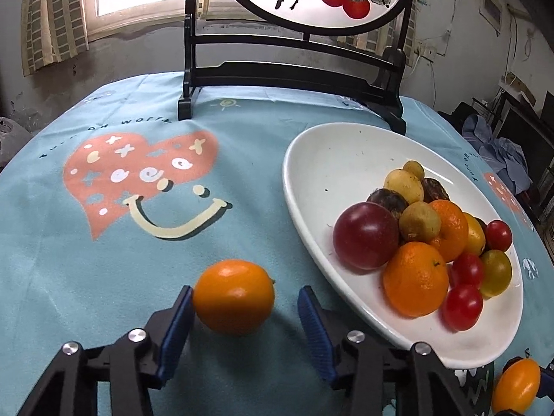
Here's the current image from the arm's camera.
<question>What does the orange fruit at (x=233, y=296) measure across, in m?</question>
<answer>0.037 m</answer>
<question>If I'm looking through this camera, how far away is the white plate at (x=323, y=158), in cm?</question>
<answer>20.1 cm</answer>
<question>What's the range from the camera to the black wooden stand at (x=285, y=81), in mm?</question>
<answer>313 mm</answer>
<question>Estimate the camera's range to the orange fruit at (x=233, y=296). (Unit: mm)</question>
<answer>98 mm</answer>
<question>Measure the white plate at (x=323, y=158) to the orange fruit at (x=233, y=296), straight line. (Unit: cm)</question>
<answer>15.8 cm</answer>
